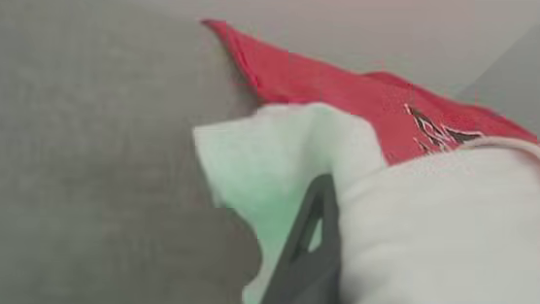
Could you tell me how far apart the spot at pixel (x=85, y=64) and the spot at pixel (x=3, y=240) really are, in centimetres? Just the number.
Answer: 9.3
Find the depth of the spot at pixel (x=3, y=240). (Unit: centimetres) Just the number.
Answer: 17.1
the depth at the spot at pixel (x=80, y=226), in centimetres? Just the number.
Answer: 18.4
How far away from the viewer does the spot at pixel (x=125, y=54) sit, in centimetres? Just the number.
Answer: 25.1
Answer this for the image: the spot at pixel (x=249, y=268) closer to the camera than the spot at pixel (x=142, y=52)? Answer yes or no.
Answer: Yes
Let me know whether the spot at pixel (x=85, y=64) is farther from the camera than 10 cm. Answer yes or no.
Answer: Yes
